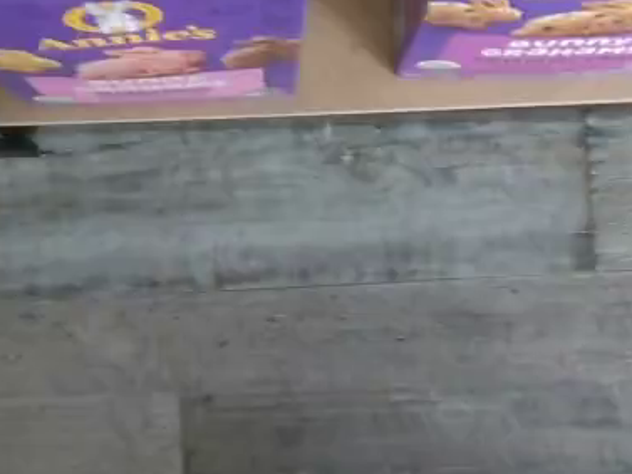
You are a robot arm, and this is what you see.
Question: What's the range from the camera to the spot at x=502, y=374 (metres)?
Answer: 0.582 metres

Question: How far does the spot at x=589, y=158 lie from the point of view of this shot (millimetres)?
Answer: 596 millimetres

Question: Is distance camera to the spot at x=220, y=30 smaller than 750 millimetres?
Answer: yes

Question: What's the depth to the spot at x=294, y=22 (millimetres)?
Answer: 371 millimetres

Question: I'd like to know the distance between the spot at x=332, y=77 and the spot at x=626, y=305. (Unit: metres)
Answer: 0.215 metres

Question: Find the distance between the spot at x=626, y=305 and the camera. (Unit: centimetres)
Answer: 58.7 centimetres

